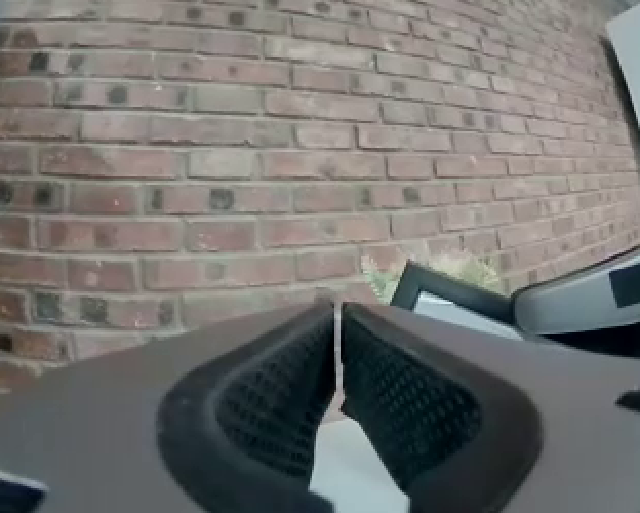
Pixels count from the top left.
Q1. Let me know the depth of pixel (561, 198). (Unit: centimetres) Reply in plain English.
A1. Approximately 81.8cm.

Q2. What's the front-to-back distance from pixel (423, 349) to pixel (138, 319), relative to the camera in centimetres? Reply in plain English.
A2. Around 41.3cm deeper.

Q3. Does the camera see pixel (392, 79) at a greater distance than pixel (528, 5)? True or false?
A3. false

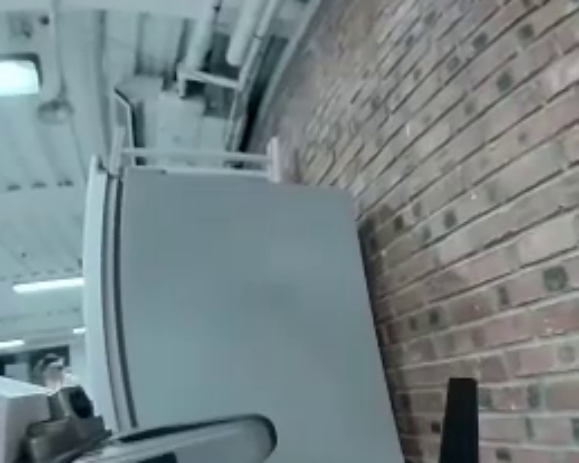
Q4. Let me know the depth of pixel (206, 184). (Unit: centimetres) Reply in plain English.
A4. Approximately 78.3cm.

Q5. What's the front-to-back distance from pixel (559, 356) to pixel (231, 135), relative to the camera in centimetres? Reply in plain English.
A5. Around 215.0cm deeper.

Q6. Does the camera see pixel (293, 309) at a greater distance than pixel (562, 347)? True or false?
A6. true

